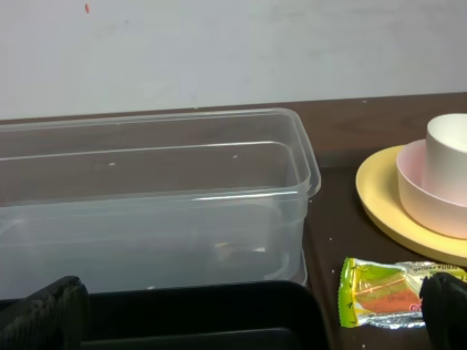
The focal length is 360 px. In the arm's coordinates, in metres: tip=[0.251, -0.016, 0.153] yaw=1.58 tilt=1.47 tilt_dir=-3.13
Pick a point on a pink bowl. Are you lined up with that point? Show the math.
Pink bowl: at (457, 220)
Spot straight below the gripper: below the image
Error right in the image ≈ 0.172 m
Error up in the image ≈ 0.170 m
Image right, in the arm's axes = (cos(yaw), sin(yaw)) = (cos(1.58), sin(1.58)) = (-0.009, 1.000)
Image up, in the arm's axes = (-sin(yaw), cos(yaw)) = (-1.000, -0.009)
Move = error right × image right + error up × image up = 0.172 × (-0.009, 1.000) + 0.170 × (-1.000, -0.009) = (-0.172, 0.170) m
New position = tip + move = (0.251, -0.016) + (-0.172, 0.170) = (0.079, 0.154) m
Length of the move = √((-0.172)² + 0.170²) = 0.242 m
Lined up (within 0.02 m)? 0.242 ≥ 0.02, so no
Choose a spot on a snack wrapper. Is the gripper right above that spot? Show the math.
Snack wrapper: at (379, 287)
Spot straight below the gripper: below the image
Error right in the image ≈ 0.094 m
Error up in the image ≈ 0.121 m
Image right, in the arm's axes = (cos(yaw), sin(yaw)) = (cos(1.58), sin(1.58)) = (-0.009, 1.000)
Image up, in the arm's axes = (-sin(yaw), cos(yaw)) = (-1.000, -0.009)
Move = error right × image right + error up × image up = 0.094 × (-0.009, 1.000) + 0.121 × (-1.000, -0.009) = (-0.122, 0.093) m
New position = tip + move = (0.251, -0.016) + (-0.122, 0.093) = (0.129, 0.077) m
Length of the move = √((-0.122)² + 0.093²) = 0.153 m
Lined up (within 0.02 m)? 0.153 ≥ 0.02, so no
